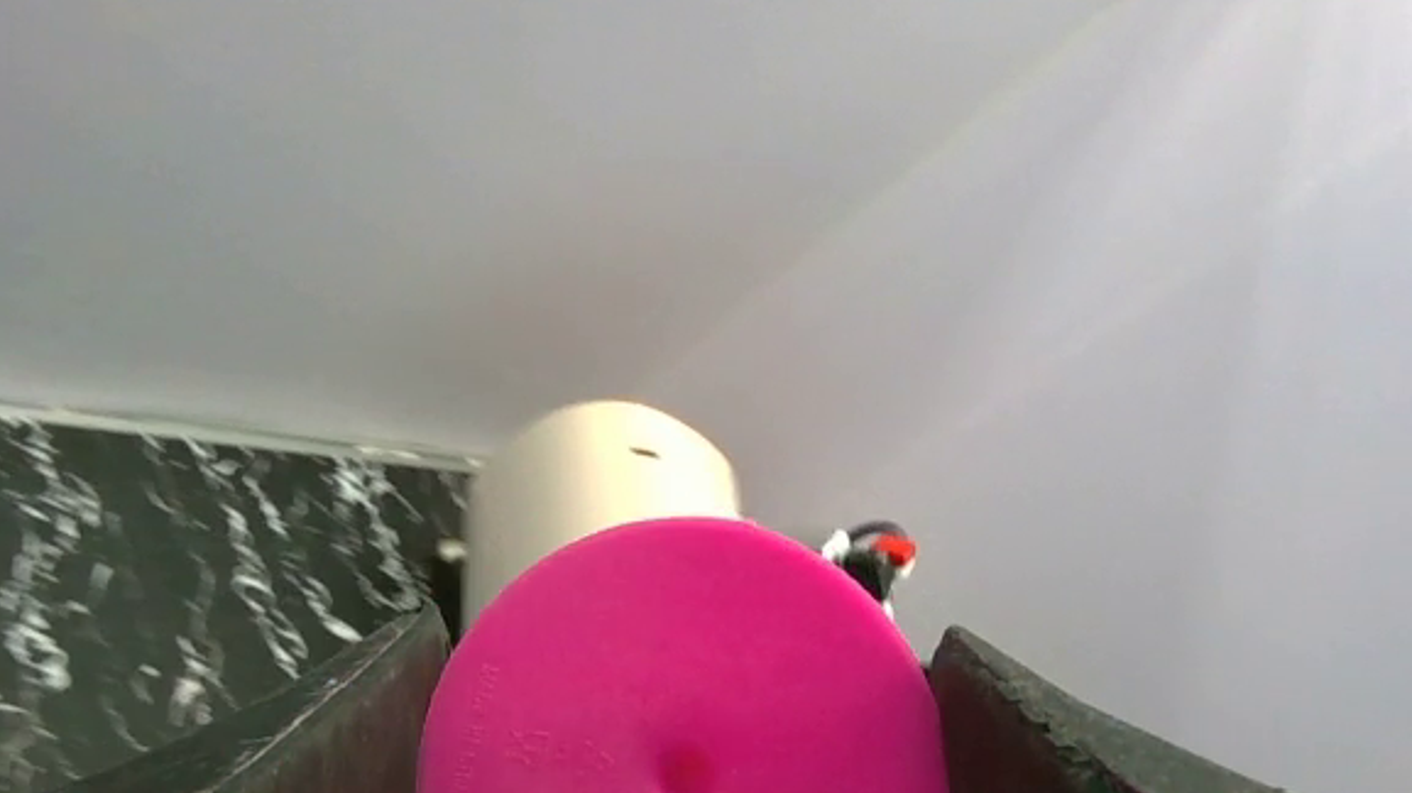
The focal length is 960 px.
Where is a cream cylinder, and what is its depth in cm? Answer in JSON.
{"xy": [603, 463], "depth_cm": 74.3}
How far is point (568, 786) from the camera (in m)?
0.13
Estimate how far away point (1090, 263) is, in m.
0.81
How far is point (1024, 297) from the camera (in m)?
0.84
